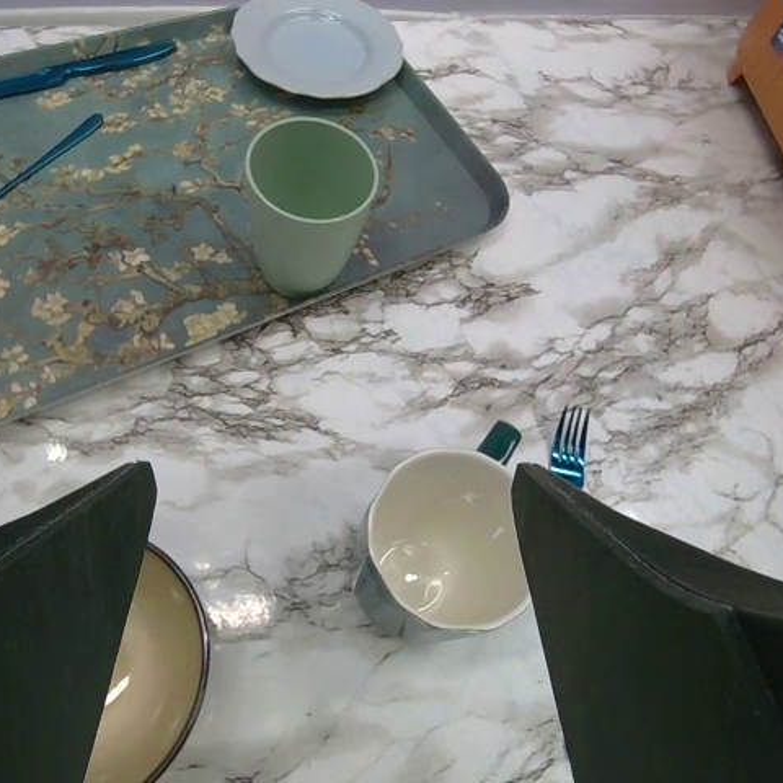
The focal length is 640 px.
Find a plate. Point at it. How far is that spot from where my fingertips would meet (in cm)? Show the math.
Where the fingertips would meet: pixel (332, 480), depth ≈ 14.9 cm
Plate: pixel (317, 48), depth ≈ 56.5 cm
Forward = object depth − fingertip depth = 56.5 − 14.9 = 41.6 cm
Right of the fingertips ≈ -3.2 cm
Down from the fingertips ≈ -33.1 cm
Total distance = √(forward² + right² + down²) = √(41.6² + (-3.2)² + (-33.1)²) = 53.3 cm
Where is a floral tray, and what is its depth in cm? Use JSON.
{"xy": [111, 268], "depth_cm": 44.7}
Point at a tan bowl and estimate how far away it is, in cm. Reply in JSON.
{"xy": [157, 685], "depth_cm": 32.9}
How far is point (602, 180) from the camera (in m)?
0.561
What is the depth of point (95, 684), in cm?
11.8
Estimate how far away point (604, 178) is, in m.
0.563
